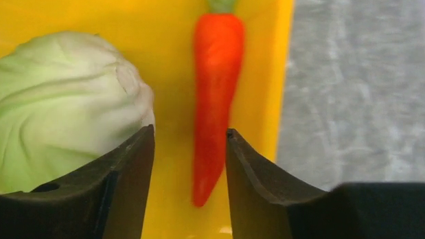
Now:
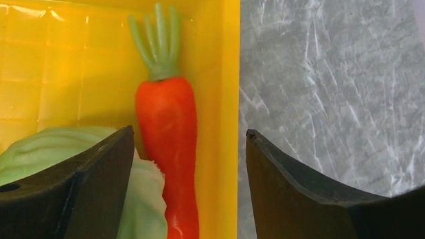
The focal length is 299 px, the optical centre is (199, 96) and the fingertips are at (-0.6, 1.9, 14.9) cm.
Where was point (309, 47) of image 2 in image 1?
[334, 26]
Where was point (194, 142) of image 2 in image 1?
[238, 71]
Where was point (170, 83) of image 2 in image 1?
[228, 18]
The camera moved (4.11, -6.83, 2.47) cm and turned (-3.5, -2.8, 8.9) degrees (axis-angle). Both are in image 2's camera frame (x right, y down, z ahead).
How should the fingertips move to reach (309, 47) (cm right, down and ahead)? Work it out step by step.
In image 1: (334, 26)
Lens distortion: small
With the camera's turn undone = (334, 26) rotated by (3.5, 2.8, -8.9) degrees = (340, -18)
Parallax in y = -18 - 47 = -65 px
Pixels from centre = -18 - 96 = -114 px
Depth = (focal length * move down - pixels from centre * move ahead) / parallax = (299 * (-6.83) - (-114) * 2.47) / (-65) = (-2042.17 - (-281.58)) / (-65) = -1760.59 / (-65) = 27.1 cm
Right of the camera = (x - centre x) * depth / focal length = (309 - 199) * 27.1 / 299 = 10.0 cm
Down from the camera = (y - centre y) * depth / focal length = (47 - 96) * 27.1 / 299 = -4.4 cm
From the fingertips = (right, down, depth) - fingertips = (10.0, -4.4, 27.1) - (-0.6, 1.9, 14.9) = (10.6, -6.3, 12.2) cm
Would closing now pinch that exact spot? no
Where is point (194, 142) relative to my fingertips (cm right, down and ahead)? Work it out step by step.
In image 1: (238, 71)
Lens distortion: small
With the camera's turn undone = (238, 71) rotated by (3.5, 2.8, -8.9) degrees = (247, 45)
Parallax in y = 45 - 142 = -97 px
Pixels from centre = 45 - 96 = -51 px
Depth = (focal length * move down - pixels from centre * move ahead) / parallax = (299 * (-6.83) - (-51) * 2.47) / (-97) = (-2042.17 - (-125.97)) / (-97) = -1916.2 / (-97) = 19.8 cm
Right of the camera = (x - centre x) * depth / focal length = (194 - 199) * 19.8 / 299 = -0.3 cm
Down from the camera = (y - centre y) * depth / focal length = (142 - 96) * 19.8 / 299 = 3.0 cm
From the fingertips = (right, down, depth) - fingertips = (-0.3, 3.0, 19.8) - (-0.6, 1.9, 14.9) = (0.3, 1.1, 4.9) cm
Would closing now pinch that exact spot? no
